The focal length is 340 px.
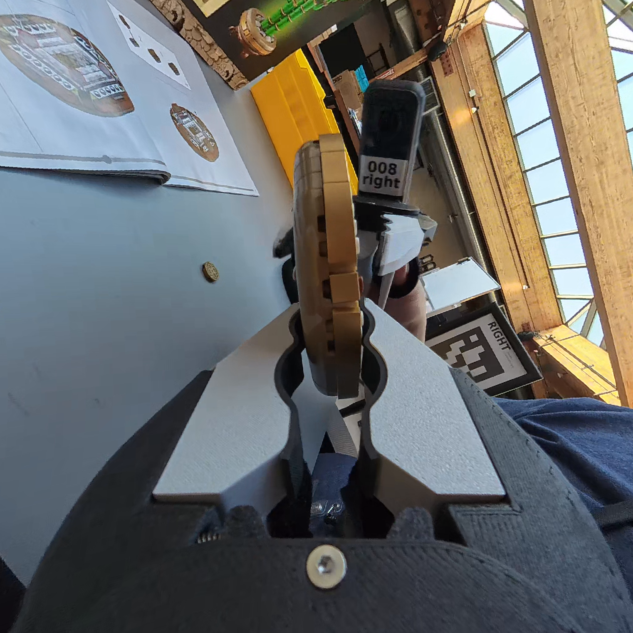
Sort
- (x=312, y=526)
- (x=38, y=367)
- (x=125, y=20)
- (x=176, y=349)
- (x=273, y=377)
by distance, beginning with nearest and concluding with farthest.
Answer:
(x=273, y=377)
(x=38, y=367)
(x=176, y=349)
(x=312, y=526)
(x=125, y=20)

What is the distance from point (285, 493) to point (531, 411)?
391 millimetres

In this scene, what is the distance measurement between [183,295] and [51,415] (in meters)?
0.114

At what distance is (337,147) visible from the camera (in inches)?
4.29

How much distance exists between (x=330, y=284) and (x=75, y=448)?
125 millimetres

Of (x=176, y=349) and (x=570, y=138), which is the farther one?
(x=570, y=138)

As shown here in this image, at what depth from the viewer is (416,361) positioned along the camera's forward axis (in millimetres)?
95

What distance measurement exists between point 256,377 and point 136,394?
0.368ft

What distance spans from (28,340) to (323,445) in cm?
43.4

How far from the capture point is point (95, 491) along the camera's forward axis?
66 mm

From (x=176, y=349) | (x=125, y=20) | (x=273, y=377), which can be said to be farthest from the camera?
(x=125, y=20)

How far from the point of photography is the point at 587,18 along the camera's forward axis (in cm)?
336.3

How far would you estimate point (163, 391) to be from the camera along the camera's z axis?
0.619 ft

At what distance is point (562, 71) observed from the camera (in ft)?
11.565

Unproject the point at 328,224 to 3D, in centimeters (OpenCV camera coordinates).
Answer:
(0.4, -2.6, 9.7)

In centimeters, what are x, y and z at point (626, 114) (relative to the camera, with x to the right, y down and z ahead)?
(453.3, -294.8, 478.9)

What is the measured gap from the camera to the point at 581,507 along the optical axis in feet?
0.187

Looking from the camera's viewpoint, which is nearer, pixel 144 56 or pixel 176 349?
pixel 176 349

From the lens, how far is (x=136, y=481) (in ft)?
0.220

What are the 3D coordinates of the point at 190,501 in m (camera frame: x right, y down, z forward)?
(-0.024, 0.035, 0.063)

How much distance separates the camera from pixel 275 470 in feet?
0.226
